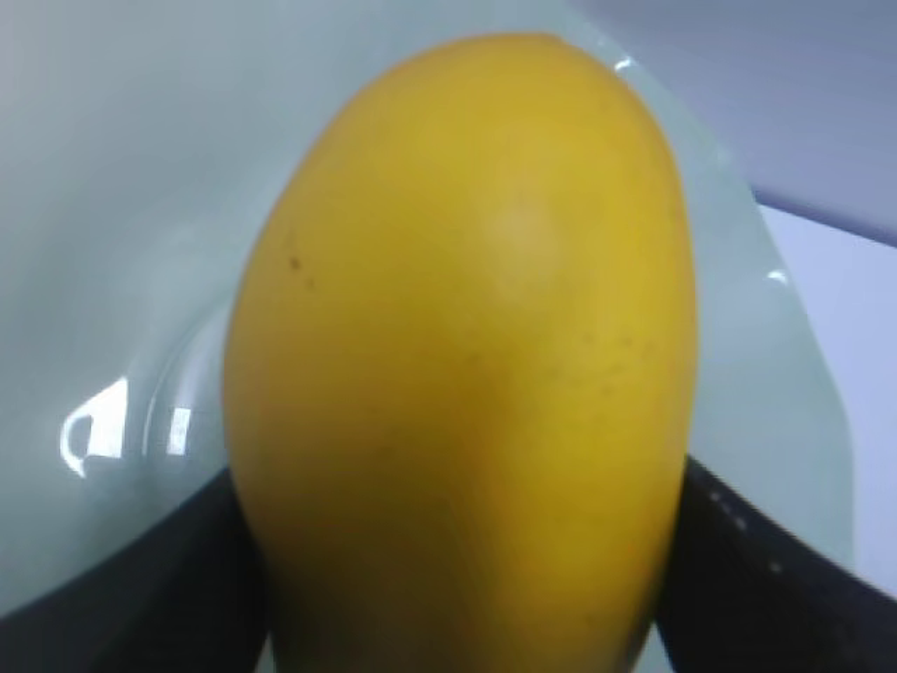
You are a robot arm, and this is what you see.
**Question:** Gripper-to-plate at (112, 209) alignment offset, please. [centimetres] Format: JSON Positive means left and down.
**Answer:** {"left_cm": 7.9, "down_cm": -3.8}

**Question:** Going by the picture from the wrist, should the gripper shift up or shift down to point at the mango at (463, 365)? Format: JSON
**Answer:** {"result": "up"}

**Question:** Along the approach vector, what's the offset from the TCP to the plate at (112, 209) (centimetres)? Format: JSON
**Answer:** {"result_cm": 5.5}

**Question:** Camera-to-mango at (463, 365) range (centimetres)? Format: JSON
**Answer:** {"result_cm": 7.2}

